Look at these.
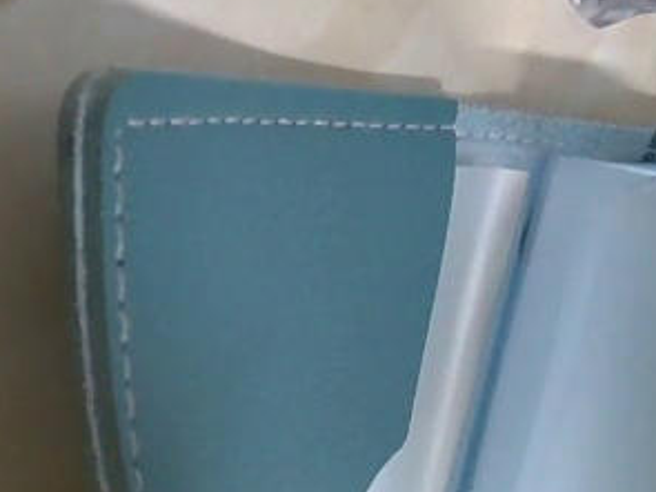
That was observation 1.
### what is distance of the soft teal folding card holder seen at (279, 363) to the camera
~3.5 inches

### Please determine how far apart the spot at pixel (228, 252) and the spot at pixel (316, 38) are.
~1.0 inches

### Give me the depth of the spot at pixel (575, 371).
~4.7 inches

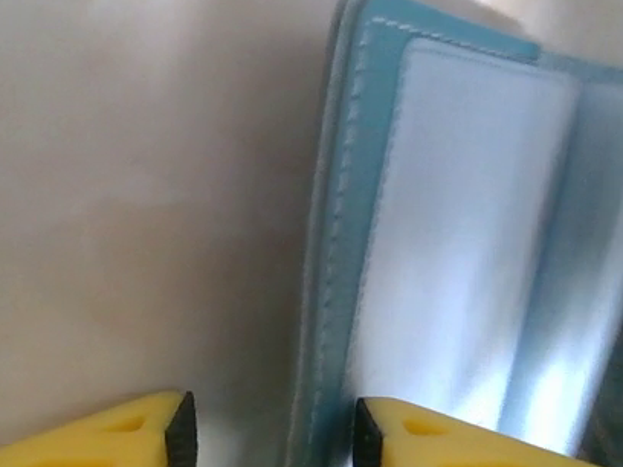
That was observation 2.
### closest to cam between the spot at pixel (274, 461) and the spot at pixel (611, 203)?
the spot at pixel (274, 461)

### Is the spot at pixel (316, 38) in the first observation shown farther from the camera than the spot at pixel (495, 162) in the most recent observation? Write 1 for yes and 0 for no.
0

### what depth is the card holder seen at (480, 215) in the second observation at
~4.4 inches

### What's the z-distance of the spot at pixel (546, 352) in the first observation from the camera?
~4.8 inches

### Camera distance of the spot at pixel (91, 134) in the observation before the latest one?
~2.5 inches

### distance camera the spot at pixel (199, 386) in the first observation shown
~3.1 inches

